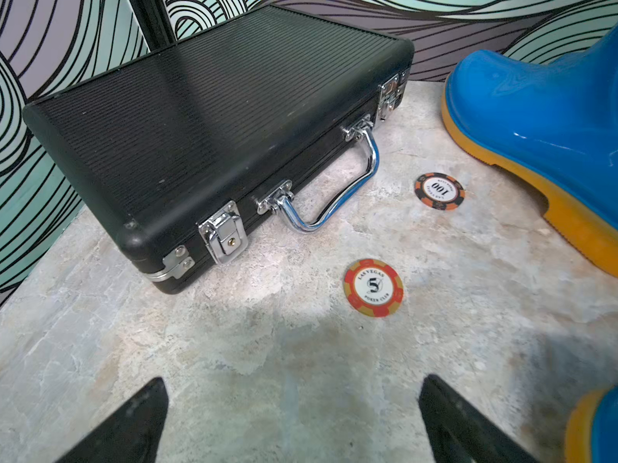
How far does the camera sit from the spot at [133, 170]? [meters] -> 0.160 meters
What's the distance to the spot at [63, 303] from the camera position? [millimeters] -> 177 millimeters
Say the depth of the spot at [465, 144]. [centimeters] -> 26.2 centimeters
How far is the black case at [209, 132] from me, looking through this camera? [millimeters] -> 181 millimeters
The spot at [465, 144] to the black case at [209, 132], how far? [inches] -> 9.3 inches
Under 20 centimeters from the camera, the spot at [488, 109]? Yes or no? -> no
